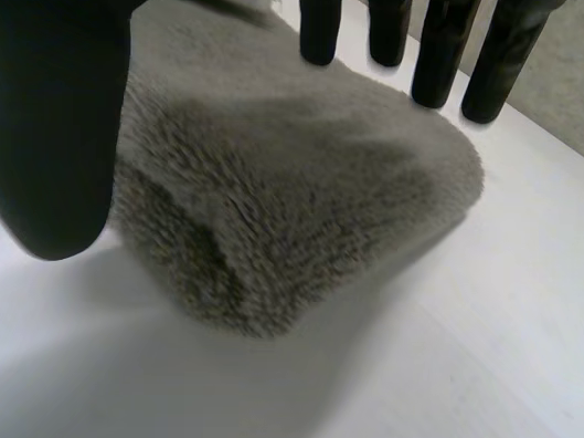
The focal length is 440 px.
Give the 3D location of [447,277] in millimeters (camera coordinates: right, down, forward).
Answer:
(113, 42, 314)

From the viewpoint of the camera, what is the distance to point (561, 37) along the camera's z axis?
0.565 meters

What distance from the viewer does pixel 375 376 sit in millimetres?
246

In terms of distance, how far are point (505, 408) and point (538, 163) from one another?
34.5cm

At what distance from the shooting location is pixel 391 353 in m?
0.259

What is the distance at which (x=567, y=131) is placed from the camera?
58.9 cm

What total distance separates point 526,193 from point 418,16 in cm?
38.0

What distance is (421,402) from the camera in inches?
9.61

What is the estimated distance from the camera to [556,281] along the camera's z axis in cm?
34.8

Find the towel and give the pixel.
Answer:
[286, 190]

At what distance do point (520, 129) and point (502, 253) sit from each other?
0.286m

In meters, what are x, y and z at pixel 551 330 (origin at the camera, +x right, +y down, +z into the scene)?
(0.188, 0.080, 0.308)

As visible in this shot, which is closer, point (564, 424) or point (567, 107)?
point (564, 424)

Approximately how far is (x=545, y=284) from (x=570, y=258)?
0.198ft

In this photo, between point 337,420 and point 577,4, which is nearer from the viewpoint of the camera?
point 337,420

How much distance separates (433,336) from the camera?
27.6 cm

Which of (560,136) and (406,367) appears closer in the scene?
(406,367)

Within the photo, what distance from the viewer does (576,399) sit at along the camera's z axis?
0.897 ft
